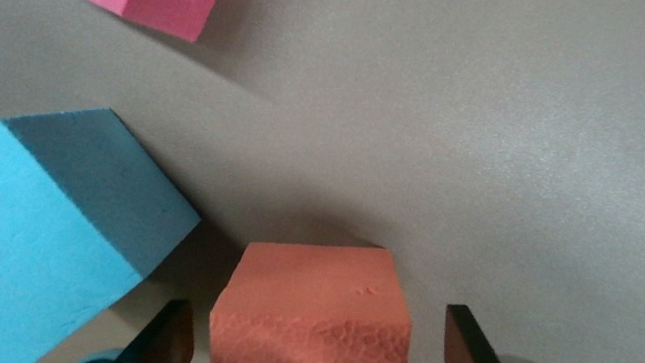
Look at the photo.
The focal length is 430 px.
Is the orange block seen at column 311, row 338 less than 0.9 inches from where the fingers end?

No

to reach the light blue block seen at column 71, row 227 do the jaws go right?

No

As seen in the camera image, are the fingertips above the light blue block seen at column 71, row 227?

No

